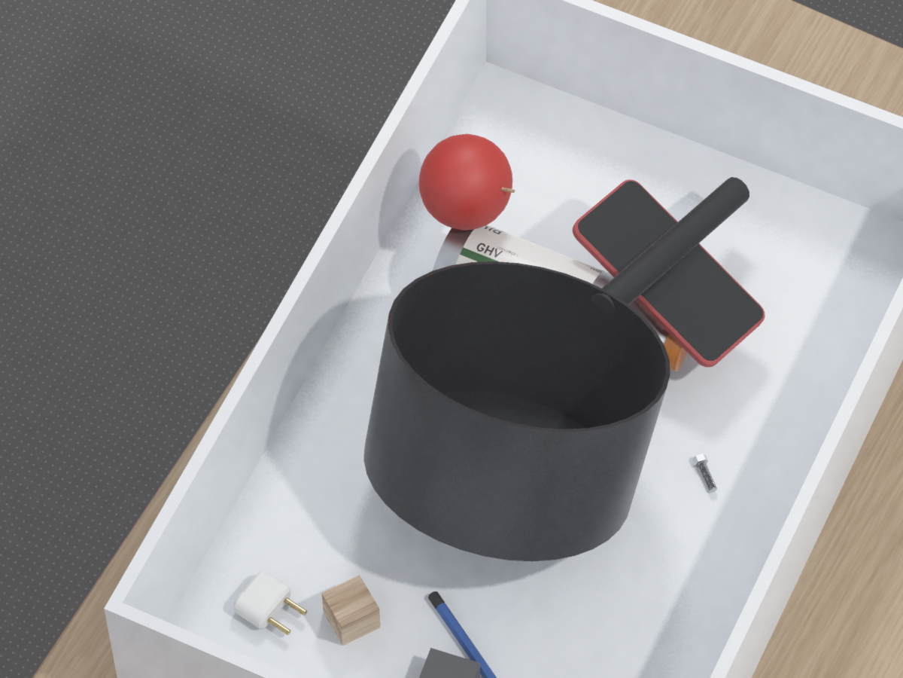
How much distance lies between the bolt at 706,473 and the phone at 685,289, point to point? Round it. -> Roughly 13 centimetres.
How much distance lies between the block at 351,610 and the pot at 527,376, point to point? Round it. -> Roughly 23 centimetres.
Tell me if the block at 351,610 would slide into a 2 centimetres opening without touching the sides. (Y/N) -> N
